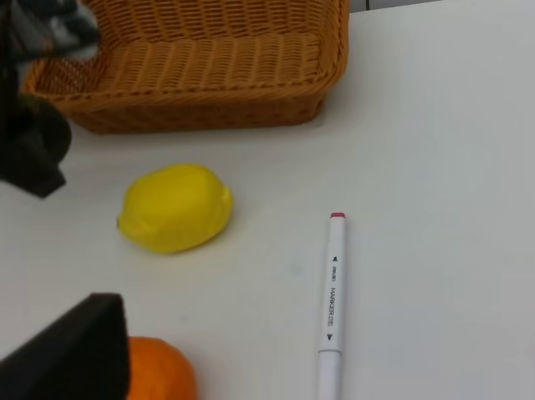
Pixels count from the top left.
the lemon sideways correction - left: 4.0 inches
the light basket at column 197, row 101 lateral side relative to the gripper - left
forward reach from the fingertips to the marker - 9.9 inches
